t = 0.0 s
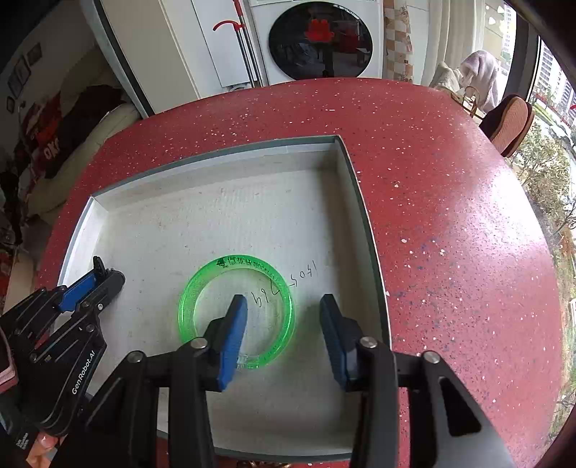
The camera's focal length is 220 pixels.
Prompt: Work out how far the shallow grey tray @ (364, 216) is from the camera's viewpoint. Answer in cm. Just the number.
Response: 12.2

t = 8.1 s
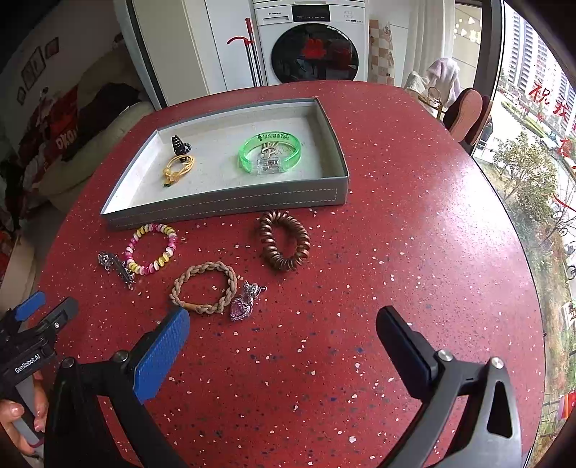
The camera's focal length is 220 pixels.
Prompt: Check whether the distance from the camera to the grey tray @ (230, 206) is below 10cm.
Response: No

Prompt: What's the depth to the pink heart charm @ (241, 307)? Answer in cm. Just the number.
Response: 15.9

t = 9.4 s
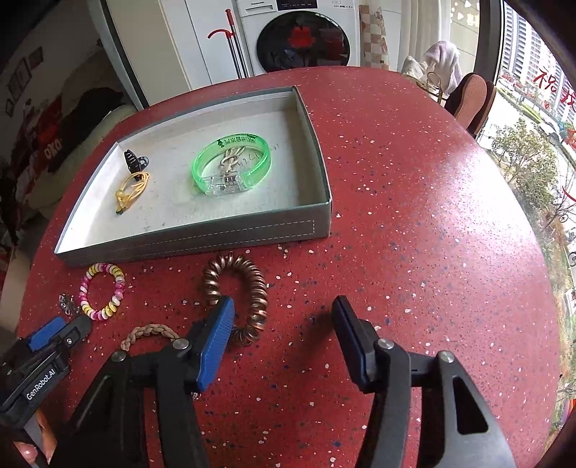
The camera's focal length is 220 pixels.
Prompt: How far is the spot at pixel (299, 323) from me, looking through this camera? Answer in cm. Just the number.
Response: 12.6

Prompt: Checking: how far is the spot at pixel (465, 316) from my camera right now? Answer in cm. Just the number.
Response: 10.6

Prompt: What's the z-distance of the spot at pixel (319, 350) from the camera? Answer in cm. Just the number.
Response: 11.6

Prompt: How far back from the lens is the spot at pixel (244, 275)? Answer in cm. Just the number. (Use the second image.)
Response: 18.3

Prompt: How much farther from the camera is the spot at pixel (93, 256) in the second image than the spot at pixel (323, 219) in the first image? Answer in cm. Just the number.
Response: 5.9

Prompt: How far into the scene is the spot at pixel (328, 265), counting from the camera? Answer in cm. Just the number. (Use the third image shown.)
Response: 14.2

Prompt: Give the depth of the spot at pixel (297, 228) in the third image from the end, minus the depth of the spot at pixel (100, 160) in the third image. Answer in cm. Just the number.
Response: -16.3

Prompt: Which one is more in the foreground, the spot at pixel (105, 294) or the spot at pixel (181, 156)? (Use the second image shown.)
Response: spot at pixel (105, 294)

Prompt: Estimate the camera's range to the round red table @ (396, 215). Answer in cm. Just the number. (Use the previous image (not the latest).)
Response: 19.8

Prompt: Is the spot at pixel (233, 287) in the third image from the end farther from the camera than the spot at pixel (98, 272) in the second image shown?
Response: No

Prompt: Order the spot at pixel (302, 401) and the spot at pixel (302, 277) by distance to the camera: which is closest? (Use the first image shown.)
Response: spot at pixel (302, 401)

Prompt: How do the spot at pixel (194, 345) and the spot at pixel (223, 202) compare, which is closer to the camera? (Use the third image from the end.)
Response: spot at pixel (194, 345)

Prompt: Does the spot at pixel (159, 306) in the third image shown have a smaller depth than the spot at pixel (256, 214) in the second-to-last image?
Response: Yes

